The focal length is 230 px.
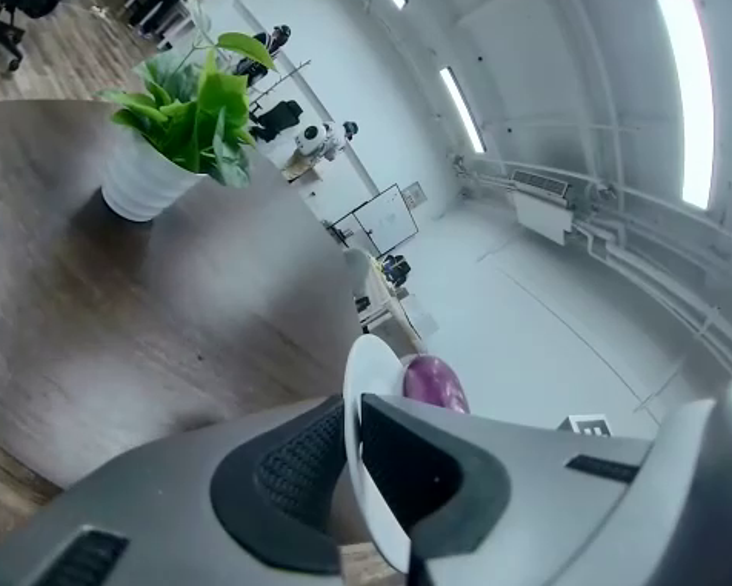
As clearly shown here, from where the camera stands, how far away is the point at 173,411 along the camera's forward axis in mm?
146

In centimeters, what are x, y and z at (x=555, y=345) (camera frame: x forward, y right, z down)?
(201.2, 193.6, 54.5)

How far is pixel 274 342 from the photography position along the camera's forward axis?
0.33 meters

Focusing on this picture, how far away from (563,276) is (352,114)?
402.2cm

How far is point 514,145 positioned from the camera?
9.055 ft

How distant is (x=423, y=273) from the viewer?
148.52 inches

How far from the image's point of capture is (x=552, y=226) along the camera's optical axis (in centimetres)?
238.2

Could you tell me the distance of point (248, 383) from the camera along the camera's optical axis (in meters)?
0.24

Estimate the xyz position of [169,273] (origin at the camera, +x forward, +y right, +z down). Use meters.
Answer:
(0.211, -0.219, -0.021)

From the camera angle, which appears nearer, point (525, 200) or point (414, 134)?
point (525, 200)

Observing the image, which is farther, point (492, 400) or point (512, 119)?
point (512, 119)

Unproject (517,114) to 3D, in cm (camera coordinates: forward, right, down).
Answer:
(233.1, 205.8, -233.7)

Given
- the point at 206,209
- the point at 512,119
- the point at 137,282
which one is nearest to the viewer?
the point at 137,282

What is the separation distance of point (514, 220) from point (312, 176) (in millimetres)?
3593

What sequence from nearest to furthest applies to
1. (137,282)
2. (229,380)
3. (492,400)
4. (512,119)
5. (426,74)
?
(137,282) < (229,380) < (492,400) < (512,119) < (426,74)

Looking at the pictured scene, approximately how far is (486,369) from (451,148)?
3.98 m

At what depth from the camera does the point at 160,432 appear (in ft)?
0.41

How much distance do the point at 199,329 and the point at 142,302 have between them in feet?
0.22

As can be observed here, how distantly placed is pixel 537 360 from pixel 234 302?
2663 mm

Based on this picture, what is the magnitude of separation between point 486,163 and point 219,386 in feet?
14.86

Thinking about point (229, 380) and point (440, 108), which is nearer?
point (229, 380)

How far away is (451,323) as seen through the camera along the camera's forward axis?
2866mm

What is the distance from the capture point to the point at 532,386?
75.12 inches
